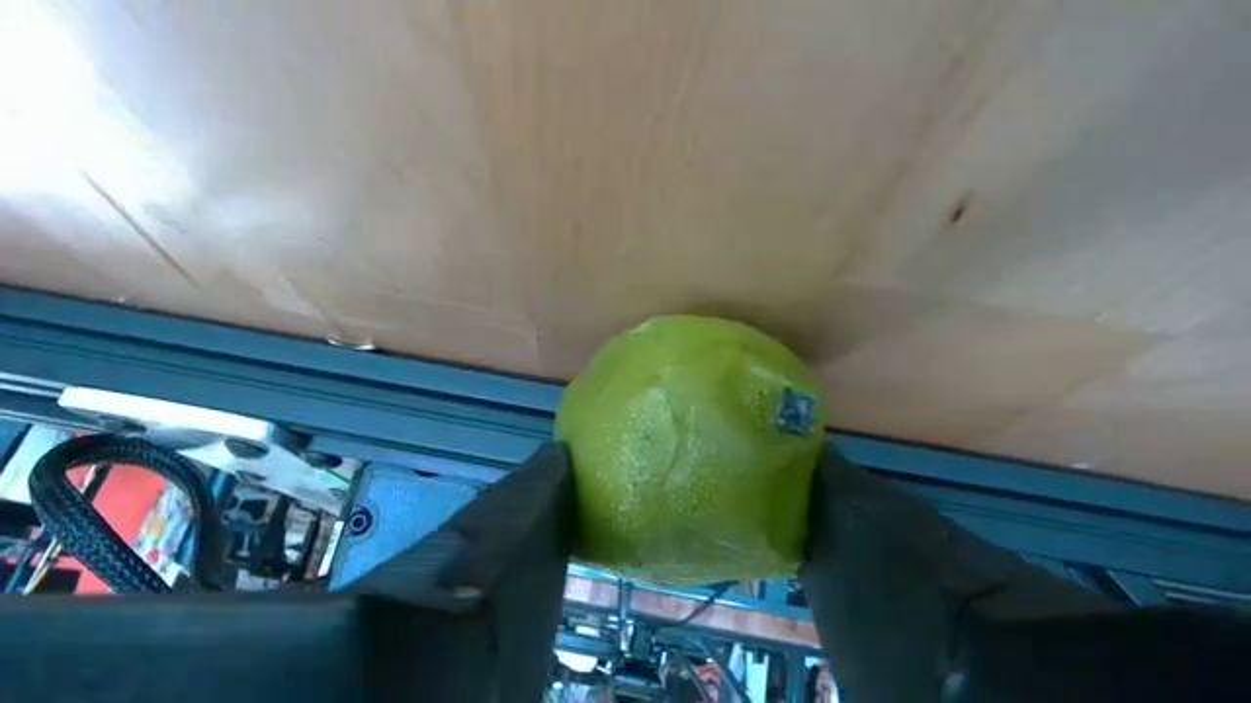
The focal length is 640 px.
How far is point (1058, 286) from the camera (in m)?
0.084
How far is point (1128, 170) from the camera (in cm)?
6.5
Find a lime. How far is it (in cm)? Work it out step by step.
Position in the image: (692, 409)
Edges: (663, 582), (709, 318)
Size in the image = sqrt((709 - 663)^2 + (582 - 318)^2) = 268 px
True size ≈ 4.1 cm
Distance from the camera = focal length * true size / size in the image = 640 * 4.1 / 268 = 9.8 cm
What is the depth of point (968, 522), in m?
0.140
